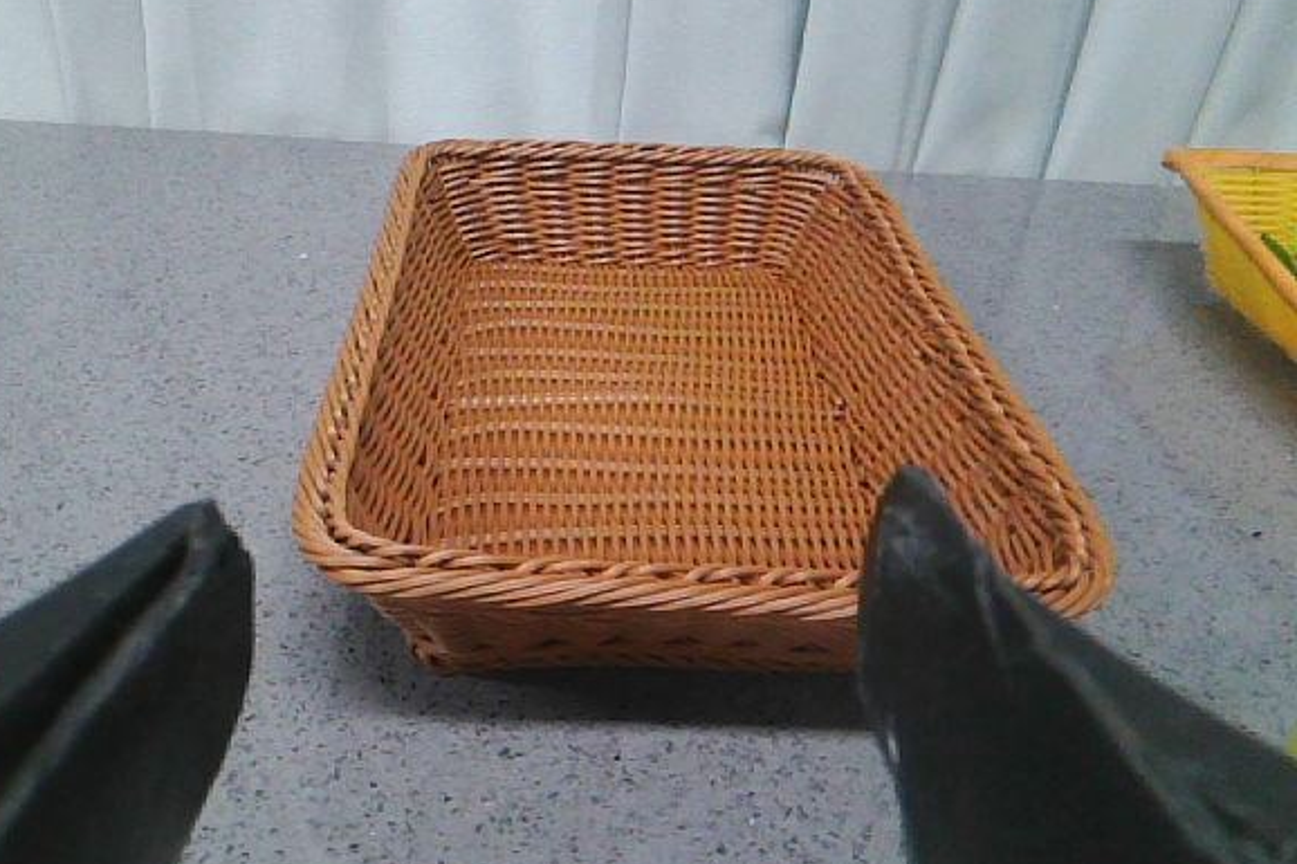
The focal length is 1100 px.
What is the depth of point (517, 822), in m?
0.31
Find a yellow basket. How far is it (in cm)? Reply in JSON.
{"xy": [1244, 187], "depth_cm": 62.3}
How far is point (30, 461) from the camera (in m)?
0.43
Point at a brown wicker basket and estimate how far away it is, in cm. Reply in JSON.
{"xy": [640, 373], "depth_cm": 49.6}
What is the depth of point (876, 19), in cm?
71.5
